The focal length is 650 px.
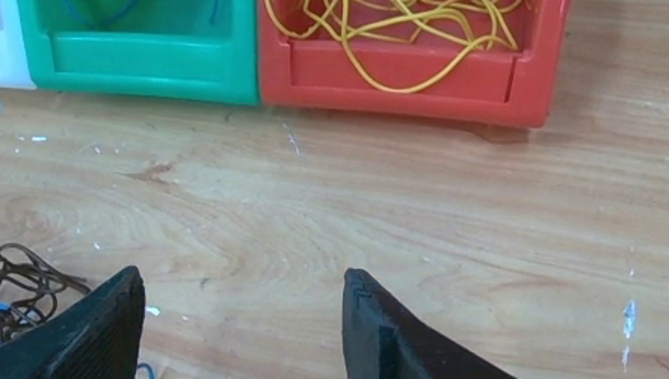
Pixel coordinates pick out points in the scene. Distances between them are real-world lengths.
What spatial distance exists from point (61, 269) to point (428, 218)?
171mm

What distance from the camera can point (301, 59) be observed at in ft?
0.911

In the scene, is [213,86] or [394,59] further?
[213,86]

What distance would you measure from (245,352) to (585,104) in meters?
0.183

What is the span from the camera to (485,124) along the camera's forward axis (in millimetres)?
301

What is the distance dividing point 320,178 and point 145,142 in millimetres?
95

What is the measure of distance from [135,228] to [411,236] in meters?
0.129

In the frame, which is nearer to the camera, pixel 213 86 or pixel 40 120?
pixel 213 86

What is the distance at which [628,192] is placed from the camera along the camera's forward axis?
0.276 meters

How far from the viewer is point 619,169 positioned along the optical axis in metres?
0.282

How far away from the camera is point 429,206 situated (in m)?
0.286

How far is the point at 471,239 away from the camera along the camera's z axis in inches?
10.86

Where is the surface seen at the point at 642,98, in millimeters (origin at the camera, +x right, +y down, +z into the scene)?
(133, -39, 296)

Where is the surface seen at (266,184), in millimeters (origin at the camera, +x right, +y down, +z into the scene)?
(-32, -2, 302)

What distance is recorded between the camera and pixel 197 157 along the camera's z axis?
0.314m

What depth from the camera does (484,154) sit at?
29.4cm

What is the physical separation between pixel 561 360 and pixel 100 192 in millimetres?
219

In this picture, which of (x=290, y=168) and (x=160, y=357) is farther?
(x=290, y=168)

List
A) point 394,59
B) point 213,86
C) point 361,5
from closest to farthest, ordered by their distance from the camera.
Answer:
point 394,59
point 213,86
point 361,5

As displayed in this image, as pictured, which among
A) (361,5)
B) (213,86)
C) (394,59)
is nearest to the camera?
(394,59)

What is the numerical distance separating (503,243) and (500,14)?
0.110 meters

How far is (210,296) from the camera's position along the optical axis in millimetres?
279

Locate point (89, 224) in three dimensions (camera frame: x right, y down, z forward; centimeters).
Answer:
(-11.9, 1.7, 30.5)
